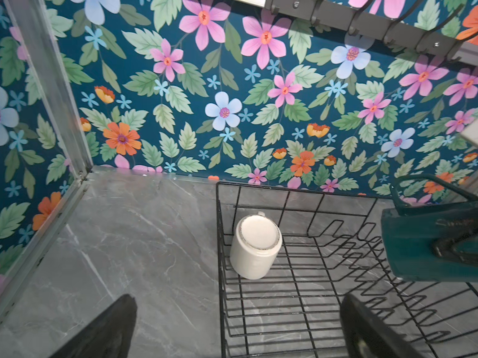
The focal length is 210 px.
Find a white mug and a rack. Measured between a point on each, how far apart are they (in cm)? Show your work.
White mug: pixel (257, 235), depth ≈ 35.5 cm
Rack: pixel (280, 311), depth ≈ 37.5 cm
Difference across the image ≈ 14.0 cm
Depth difference = 37.5 − 35.5 = 2.0 cm
Distance = √(difference across the image² + depth difference²) = √(14.0² + 2.0²) = 14.1 cm
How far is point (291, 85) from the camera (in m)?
0.480
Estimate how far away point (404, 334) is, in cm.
39.2
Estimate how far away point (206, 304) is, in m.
0.359
